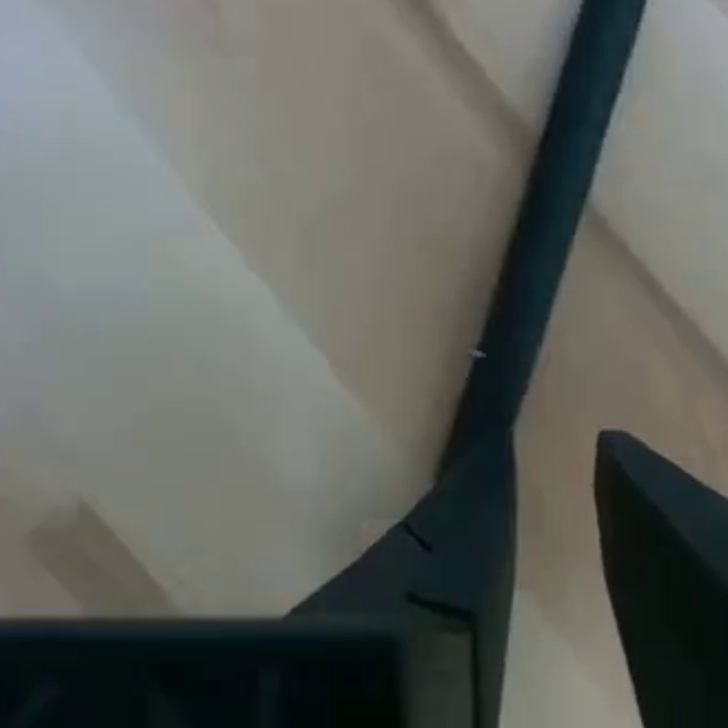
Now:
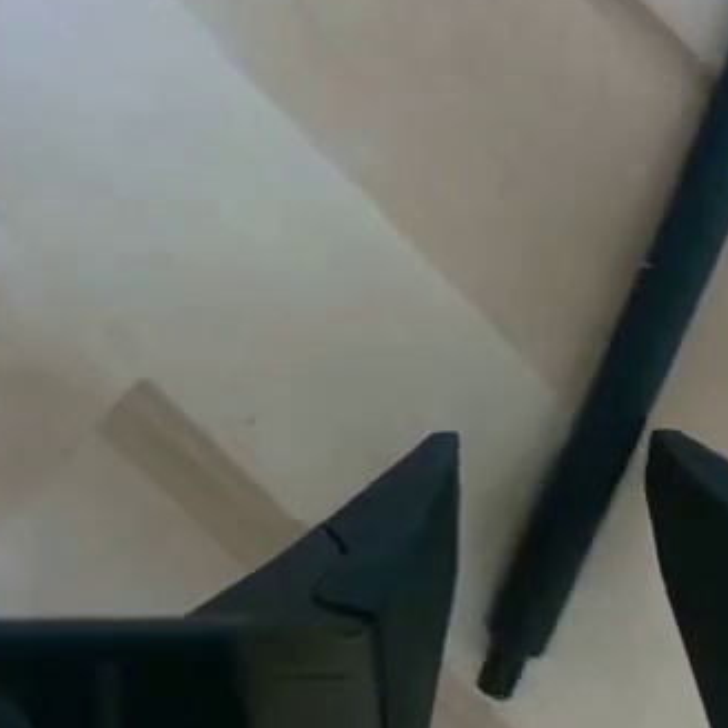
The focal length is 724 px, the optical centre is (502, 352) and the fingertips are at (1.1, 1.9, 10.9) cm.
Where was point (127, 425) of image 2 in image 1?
[49, 543]
